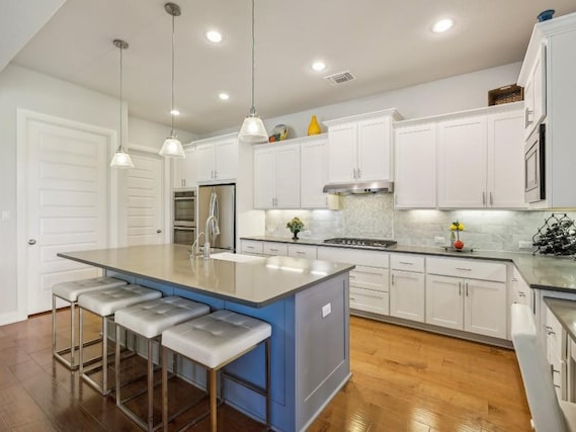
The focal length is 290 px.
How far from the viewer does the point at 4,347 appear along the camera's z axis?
2843mm

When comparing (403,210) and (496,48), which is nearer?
(496,48)

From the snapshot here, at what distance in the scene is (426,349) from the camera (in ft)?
9.11

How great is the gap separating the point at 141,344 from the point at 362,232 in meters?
2.95

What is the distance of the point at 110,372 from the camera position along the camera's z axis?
7.92 ft

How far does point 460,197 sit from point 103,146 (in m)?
4.78

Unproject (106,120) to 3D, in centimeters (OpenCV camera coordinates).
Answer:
(-261, -137, 424)

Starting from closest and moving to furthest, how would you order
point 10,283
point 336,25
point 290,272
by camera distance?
point 290,272
point 336,25
point 10,283

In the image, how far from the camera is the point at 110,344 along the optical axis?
2887mm

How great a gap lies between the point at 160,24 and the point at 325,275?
2587 millimetres

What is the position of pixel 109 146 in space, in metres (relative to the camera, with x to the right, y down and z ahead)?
(-2.62, -1.03, 4.33)

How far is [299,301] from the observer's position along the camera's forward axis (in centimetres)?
171

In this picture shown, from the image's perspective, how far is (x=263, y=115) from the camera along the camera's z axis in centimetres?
495

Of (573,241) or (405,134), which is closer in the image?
(573,241)

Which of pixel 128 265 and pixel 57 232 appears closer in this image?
pixel 128 265

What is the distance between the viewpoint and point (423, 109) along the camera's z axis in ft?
11.9

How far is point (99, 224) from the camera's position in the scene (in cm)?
422

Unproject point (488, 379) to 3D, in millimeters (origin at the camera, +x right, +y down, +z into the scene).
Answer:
(1586, 1296, 2261)

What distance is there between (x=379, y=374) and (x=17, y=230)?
4.24 meters

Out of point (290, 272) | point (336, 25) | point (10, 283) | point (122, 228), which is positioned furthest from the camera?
point (122, 228)

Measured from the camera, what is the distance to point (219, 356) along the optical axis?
1.44 meters

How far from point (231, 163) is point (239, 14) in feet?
8.28

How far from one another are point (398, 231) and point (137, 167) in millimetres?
4433
